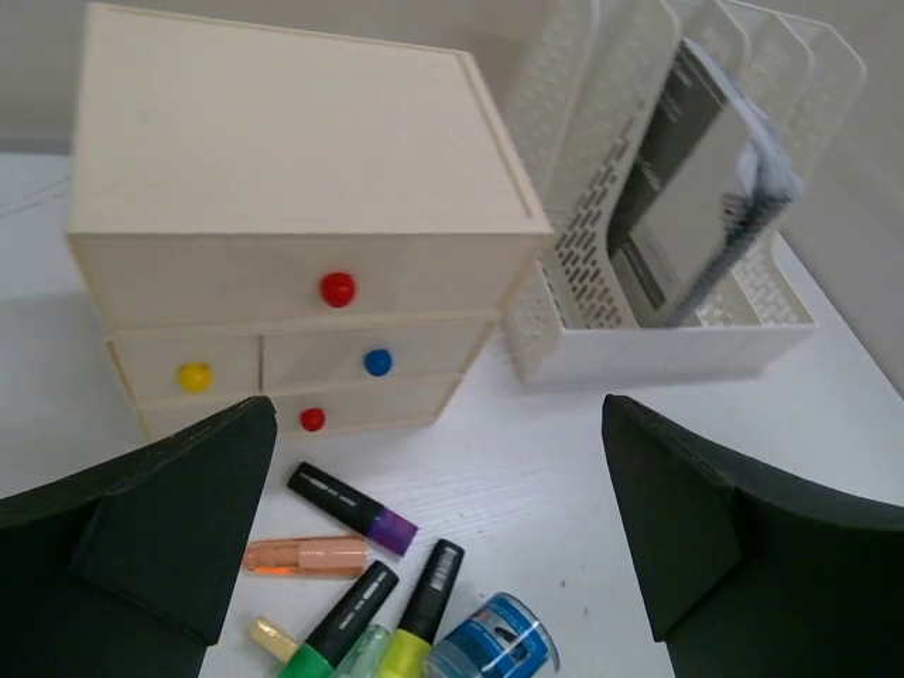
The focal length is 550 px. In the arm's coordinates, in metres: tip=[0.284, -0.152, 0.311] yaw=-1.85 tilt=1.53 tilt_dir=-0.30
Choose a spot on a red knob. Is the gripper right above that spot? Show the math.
Red knob: at (336, 286)
Where the gripper would land: (321, 617)
Gap right in the image ≈ -0.029 m (measured in the arm's xy plane; from this camera angle, the point appears right of the landing spot)
Gap up in the image ≈ 0.119 m
Image right, in the arm's axes = (cos(yaw), sin(yaw)) = (cos(-1.85), sin(-1.85)) = (-0.276, -0.961)
Image up, in the arm's axes = (-sin(yaw), cos(yaw)) = (0.961, -0.276)
Move = gap right × image right + gap up × image up = -0.029 × (-0.276, -0.961) + 0.119 × (0.961, -0.276) = (0.122, -0.005) m
Target = tip + move = (0.284, -0.152) + (0.122, -0.005) = (0.406, -0.157) m
Distance to move = √(0.122² + (-0.005)²) = 0.122 m
Lined up (within 0.02 m)? 0.122 ≥ 0.02, so no
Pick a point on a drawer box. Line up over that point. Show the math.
Drawer box: at (415, 399)
Where the gripper would land: (321, 617)
Gap right in the image ≈ 0.050 m
Gap up in the image ≈ 0.154 m
Image right, in the arm's axes = (cos(yaw), sin(yaw)) = (cos(-1.85), sin(-1.85)) = (-0.276, -0.961)
Image up, in the arm's axes = (-sin(yaw), cos(yaw)) = (0.961, -0.276)
Move = gap right × image right + gap up × image up = 0.050 × (-0.276, -0.961) + 0.154 × (0.961, -0.276) = (0.134, -0.091) m
Target = tip + move = (0.284, -0.152) + (0.134, -0.091) = (0.418, -0.243) m
Distance to move = √(0.134² + (-0.091)²) = 0.162 m
Lined up before the move (within 0.02 m)? 0.162 ≥ 0.02, so no
